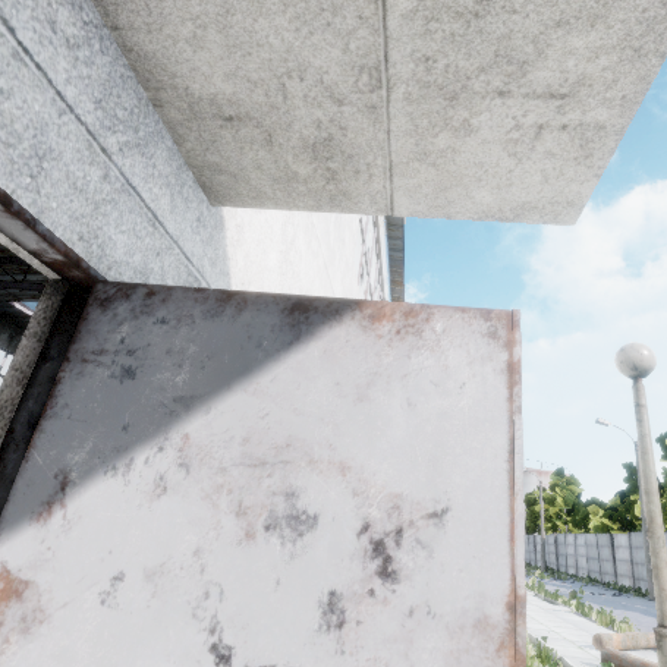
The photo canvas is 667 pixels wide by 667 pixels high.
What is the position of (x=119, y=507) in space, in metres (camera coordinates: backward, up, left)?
(-1.12, -0.39, 0.48)

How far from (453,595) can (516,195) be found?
4.40 feet

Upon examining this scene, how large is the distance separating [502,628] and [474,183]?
1360 mm

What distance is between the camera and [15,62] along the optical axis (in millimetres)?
1085

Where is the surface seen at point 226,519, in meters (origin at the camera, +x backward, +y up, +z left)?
(-1.08, -0.41, 0.23)

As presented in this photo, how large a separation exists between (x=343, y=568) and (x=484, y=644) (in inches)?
12.2

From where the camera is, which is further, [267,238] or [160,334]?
[267,238]

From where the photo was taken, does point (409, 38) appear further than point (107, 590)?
Yes

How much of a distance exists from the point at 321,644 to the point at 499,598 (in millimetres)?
367

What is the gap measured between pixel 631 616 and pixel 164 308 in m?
21.6

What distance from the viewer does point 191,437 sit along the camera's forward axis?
1.16 m

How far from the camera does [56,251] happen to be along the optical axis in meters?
1.26

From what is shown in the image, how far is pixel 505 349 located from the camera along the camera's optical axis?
113cm

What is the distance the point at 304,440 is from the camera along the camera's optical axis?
1.12 metres

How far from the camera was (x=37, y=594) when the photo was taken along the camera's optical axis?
1.07 m

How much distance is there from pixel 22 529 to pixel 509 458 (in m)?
1.11

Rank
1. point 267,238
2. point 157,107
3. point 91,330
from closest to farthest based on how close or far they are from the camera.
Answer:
point 91,330 < point 157,107 < point 267,238

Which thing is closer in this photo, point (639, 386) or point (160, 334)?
point (160, 334)

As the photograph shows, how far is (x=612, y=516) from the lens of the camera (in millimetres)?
41138

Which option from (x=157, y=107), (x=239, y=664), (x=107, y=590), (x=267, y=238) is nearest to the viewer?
(x=239, y=664)

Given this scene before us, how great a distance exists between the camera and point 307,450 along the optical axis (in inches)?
43.7

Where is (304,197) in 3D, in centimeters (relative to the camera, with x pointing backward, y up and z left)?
(-189, 55, 11)

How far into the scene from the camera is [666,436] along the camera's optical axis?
1248 inches
